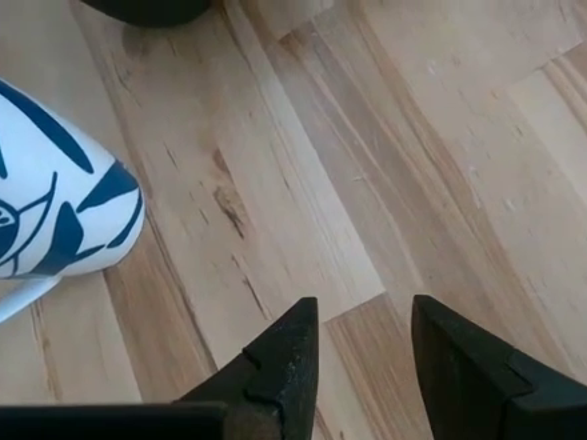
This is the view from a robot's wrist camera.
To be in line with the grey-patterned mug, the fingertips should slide 4.8 inches left.
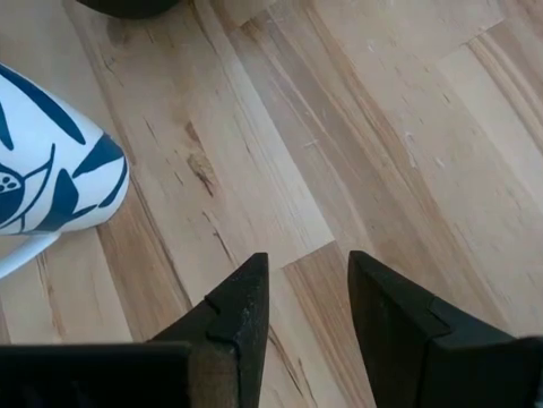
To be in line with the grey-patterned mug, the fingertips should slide 4.7 inches left.
